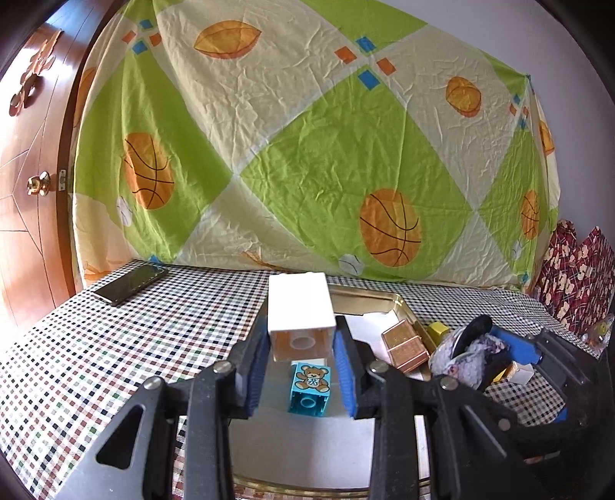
To fit around the white block located at column 300, row 312, the fingers should spread 3.1 cm.
From the lens, the white block located at column 300, row 312 is about 11.1 cm away.
The distance from the phone located at column 131, row 283 to the copper box located at column 404, row 346 is 44.3 cm.
Comparing how far the copper box located at column 404, row 346 and the phone located at column 131, row 283 are from the camera, the farther is the phone.
Between the gold tin tray located at column 369, row 294 and the blue teddy-bear brick located at column 309, row 389, the one lying at greater depth is the gold tin tray.
